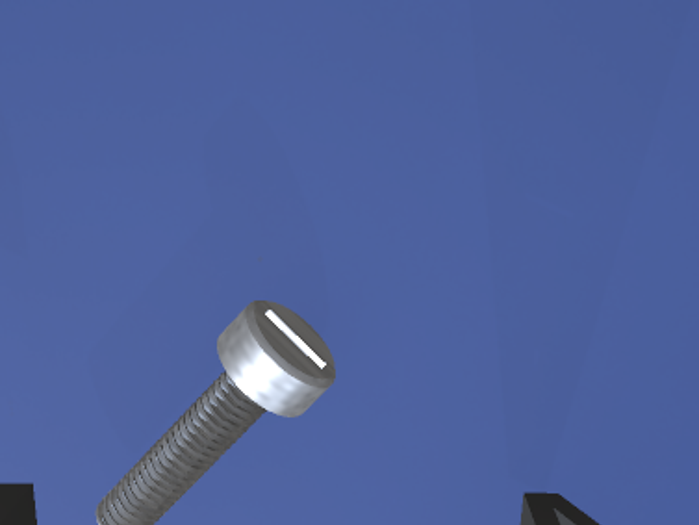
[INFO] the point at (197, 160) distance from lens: 0.116m
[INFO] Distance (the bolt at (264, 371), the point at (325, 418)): 0.020m
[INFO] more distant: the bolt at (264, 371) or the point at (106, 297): the point at (106, 297)
